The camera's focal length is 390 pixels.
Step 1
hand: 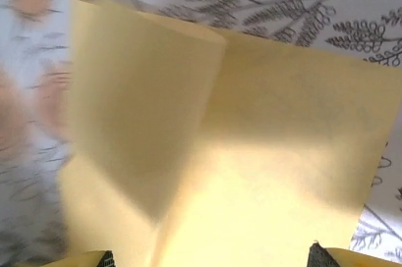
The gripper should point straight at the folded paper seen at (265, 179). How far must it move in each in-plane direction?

The move is 1.5 centimetres right and 0.8 centimetres up.

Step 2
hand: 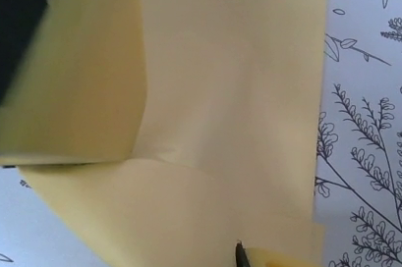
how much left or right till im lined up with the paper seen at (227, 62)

Approximately 0.5 centimetres right.

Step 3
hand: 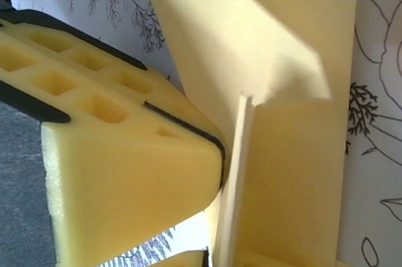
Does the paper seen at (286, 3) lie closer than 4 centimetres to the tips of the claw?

Nope

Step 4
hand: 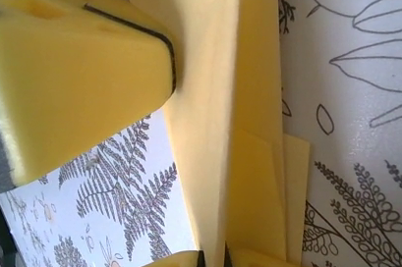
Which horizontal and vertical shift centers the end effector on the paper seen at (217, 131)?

Shift it 0.0 centimetres right and 3.5 centimetres up.

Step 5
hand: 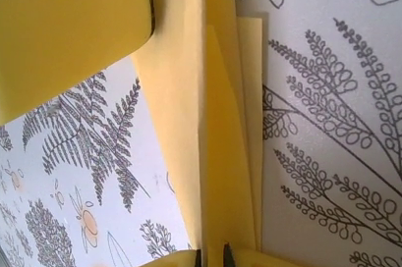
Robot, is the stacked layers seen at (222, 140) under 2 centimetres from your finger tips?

Nope

